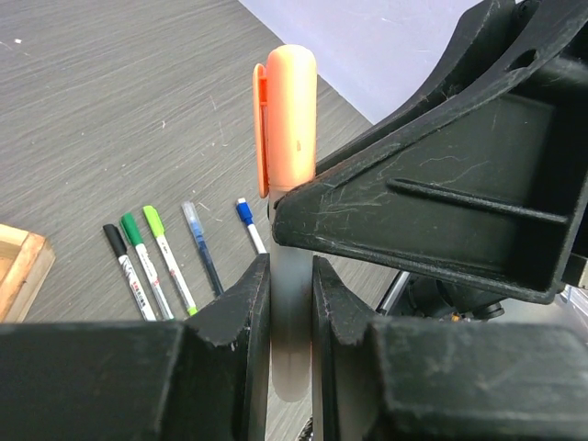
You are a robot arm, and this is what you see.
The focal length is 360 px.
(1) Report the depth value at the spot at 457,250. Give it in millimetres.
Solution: I'd say 109 millimetres.
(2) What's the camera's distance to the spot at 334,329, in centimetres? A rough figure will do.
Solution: Somewhere near 7 centimetres.
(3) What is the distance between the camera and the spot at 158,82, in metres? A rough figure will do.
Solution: Approximately 0.53 metres.
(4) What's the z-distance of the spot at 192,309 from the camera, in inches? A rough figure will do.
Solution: 16 inches, roughly.
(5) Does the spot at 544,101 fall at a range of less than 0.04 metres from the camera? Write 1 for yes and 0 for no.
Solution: 0
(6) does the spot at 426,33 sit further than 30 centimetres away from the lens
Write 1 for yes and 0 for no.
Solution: 1
